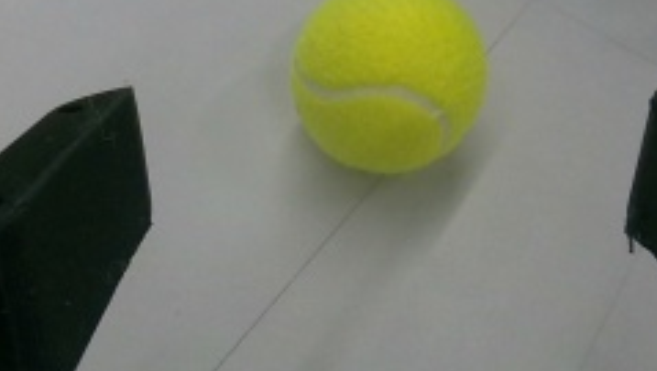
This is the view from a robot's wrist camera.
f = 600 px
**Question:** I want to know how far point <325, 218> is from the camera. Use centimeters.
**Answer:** 21.2 cm

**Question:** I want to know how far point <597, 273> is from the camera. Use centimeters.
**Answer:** 20.8 cm

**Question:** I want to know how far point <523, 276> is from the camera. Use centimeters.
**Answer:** 20.5 cm

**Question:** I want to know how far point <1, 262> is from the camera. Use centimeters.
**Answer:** 6.8 cm

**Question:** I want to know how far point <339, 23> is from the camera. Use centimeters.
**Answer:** 18.0 cm

